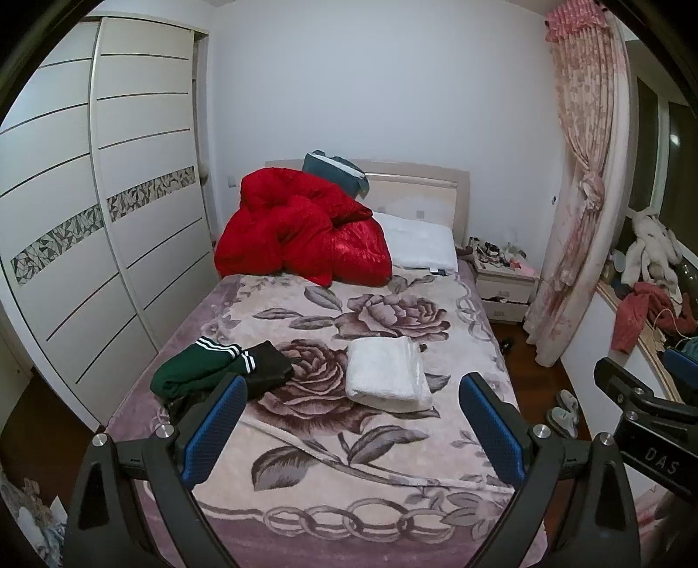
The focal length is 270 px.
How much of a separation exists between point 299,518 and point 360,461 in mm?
263

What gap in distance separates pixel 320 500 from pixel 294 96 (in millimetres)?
2384

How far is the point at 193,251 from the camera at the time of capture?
6.362 ft

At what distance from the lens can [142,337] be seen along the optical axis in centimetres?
143.1

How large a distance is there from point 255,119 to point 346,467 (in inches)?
92.80

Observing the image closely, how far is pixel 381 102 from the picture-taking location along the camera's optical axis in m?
1.563

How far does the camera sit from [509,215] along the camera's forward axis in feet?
6.009

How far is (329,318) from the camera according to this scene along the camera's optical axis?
1.271 m

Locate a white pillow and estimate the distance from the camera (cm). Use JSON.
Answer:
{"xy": [421, 245], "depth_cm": 175.7}

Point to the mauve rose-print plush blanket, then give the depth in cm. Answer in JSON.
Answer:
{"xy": [393, 476], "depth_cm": 65.2}

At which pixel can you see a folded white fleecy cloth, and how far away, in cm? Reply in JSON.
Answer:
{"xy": [386, 374], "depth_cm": 88.1}

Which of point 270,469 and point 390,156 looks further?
point 390,156

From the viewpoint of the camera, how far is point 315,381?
96.0 cm

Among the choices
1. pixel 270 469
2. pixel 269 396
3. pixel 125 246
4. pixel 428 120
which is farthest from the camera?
pixel 428 120

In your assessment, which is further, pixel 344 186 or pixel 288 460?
pixel 344 186

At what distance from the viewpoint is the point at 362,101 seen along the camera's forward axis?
1577 mm

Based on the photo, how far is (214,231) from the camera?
7.409 ft

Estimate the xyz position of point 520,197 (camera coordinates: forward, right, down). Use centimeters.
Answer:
(172.8, 137.5, -80.0)

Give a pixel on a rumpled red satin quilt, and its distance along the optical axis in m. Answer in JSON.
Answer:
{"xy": [301, 232], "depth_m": 1.478}

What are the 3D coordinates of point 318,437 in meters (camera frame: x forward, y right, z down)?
(0.764, -0.103, 0.450)

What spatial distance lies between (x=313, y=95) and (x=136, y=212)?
1523 mm
